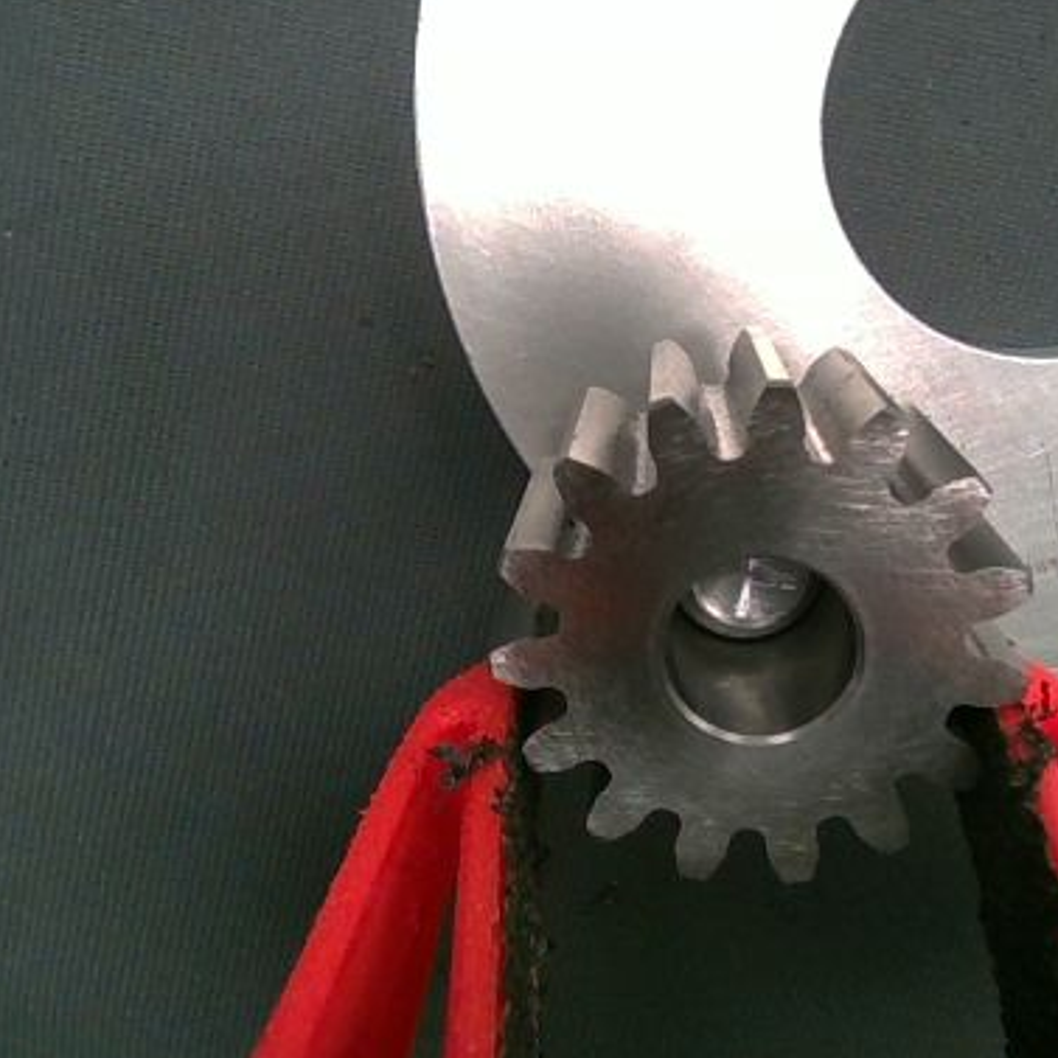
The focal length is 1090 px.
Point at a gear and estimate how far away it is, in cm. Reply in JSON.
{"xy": [773, 733], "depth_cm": 8.2}
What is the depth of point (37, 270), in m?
0.126
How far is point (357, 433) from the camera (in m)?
0.130
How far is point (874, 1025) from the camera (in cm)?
14.7
